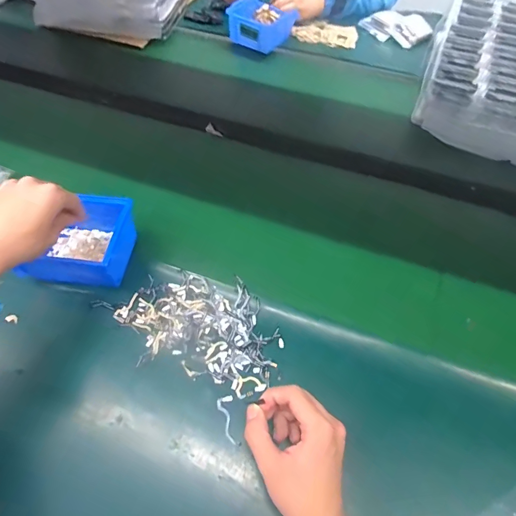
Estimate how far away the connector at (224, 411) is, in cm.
42.1
